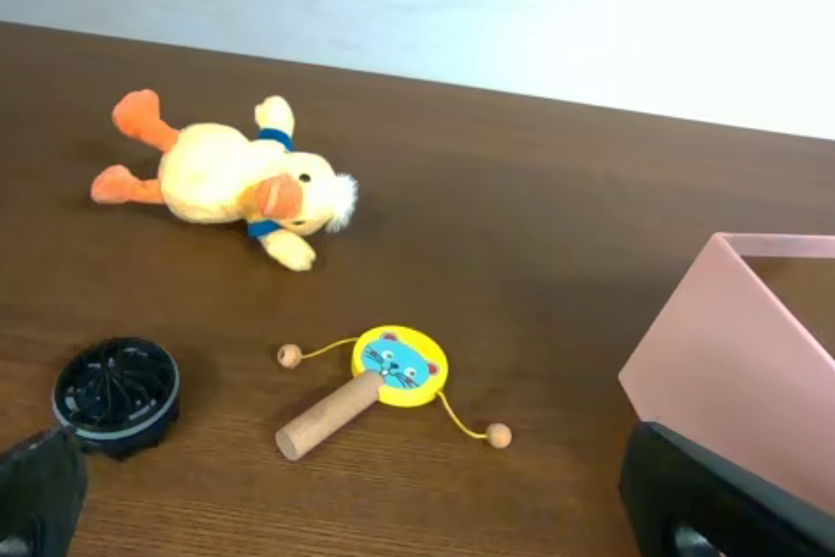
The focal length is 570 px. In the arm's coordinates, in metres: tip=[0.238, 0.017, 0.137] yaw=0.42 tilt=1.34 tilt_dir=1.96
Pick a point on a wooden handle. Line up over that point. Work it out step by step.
Wooden handle: at (317, 422)
Going straight down, the gripper lands: below the picture
Gap right in the picture ≈ 0.000 m
Gap up in the picture ≈ 0.093 m
Picture right, in the arm's axes = (cos(yaw), sin(yaw)) = (cos(0.42), sin(0.42)) = (0.913, 0.408)
Picture up, in the arm's axes = (-sin(yaw), cos(yaw)) = (-0.408, 0.913)
Move = gap right · picture right + gap up · picture up = 0.000 · (0.913, 0.408) + 0.093 · (-0.408, 0.913) = (-0.038, 0.085) m
New position = tip + move = (0.238, 0.017) + (-0.038, 0.085) = (0.200, 0.102) m
Length of the move = √((-0.038)² + 0.085²) = 0.093 m
Lined up already (within 0.02 m)? 0.093 ≥ 0.02, so no
